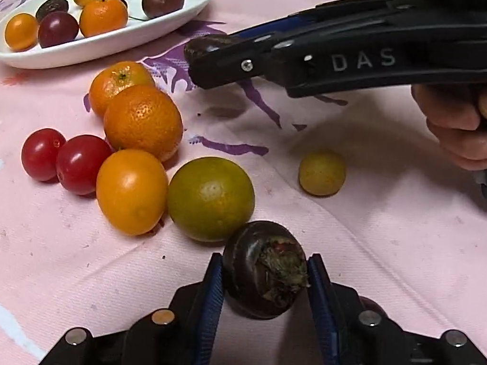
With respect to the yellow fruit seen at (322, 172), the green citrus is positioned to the left in the frame.
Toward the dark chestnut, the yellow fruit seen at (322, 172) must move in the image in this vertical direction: down.
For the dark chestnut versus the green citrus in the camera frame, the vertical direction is down.
